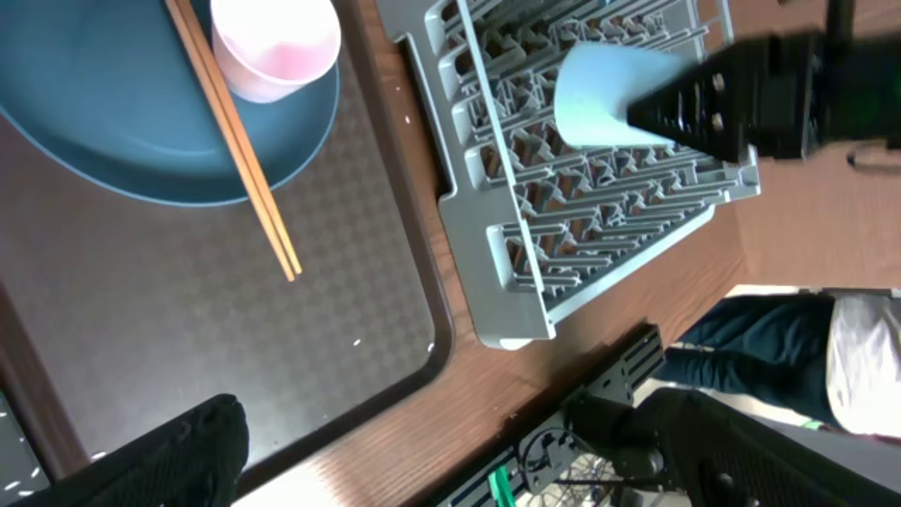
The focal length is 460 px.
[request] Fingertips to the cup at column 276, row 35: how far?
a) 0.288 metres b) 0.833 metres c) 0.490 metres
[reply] a
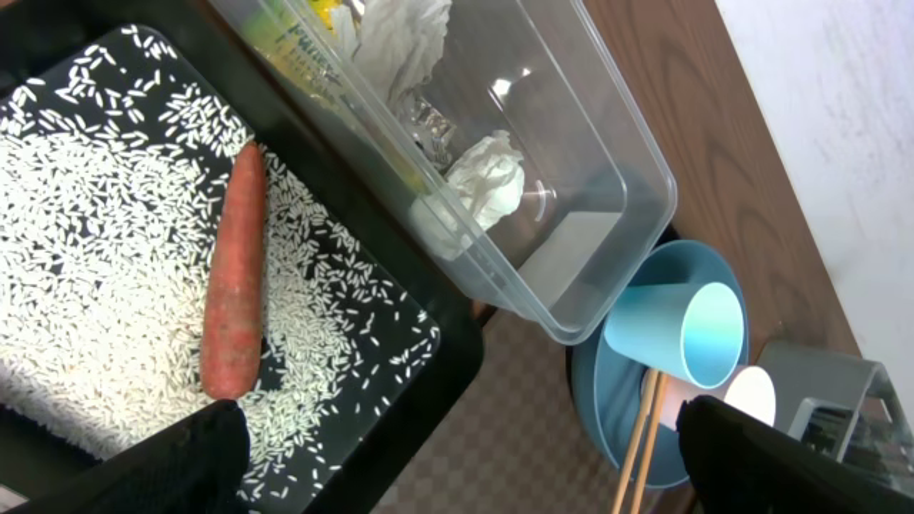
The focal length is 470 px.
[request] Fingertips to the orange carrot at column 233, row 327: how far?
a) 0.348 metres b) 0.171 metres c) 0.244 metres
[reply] b
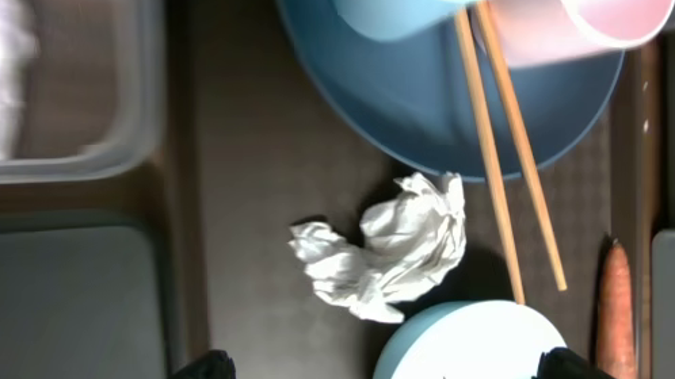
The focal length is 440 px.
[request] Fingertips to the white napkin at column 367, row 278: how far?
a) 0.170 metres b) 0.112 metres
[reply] b
